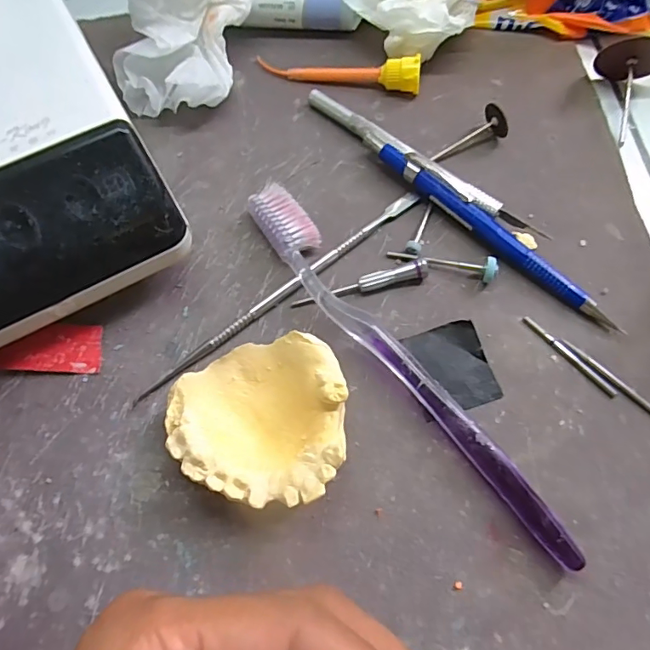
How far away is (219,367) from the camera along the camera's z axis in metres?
0.18

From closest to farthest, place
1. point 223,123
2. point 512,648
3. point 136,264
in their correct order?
point 512,648 → point 136,264 → point 223,123

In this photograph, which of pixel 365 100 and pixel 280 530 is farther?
pixel 365 100

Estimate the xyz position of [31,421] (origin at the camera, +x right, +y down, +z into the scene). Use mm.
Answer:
(-115, 38, 192)

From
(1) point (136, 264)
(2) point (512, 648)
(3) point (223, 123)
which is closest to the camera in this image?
(2) point (512, 648)

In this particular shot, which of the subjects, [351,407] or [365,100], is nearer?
[351,407]

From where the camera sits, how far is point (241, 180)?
236 millimetres

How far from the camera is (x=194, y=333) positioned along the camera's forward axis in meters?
0.20

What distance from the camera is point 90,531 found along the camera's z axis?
0.572ft

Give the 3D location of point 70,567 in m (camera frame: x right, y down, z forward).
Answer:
(-0.089, 0.084, 0.169)

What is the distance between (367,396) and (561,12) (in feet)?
0.79

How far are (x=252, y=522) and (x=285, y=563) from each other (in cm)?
1.8

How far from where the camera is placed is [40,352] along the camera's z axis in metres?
0.20

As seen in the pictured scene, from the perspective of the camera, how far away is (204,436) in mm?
170

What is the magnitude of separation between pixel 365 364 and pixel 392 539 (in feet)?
0.21

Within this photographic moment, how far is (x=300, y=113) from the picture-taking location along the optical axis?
0.834ft

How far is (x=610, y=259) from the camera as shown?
0.696ft

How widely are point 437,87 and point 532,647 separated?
0.829ft

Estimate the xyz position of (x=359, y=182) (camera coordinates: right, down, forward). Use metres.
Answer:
(0.017, -0.069, 0.235)

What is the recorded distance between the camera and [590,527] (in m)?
0.17

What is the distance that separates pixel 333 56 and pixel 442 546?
249 mm

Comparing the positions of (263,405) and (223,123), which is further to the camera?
(223,123)

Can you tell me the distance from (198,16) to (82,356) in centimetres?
18.1
